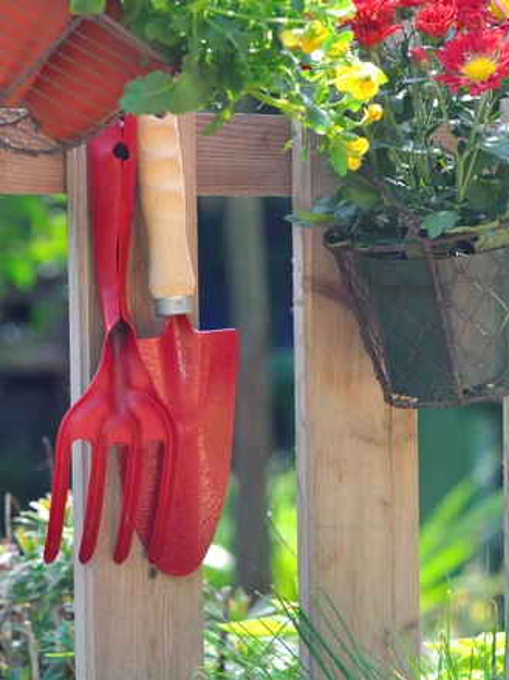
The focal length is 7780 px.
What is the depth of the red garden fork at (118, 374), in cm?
525.3
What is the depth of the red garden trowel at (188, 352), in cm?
528.1
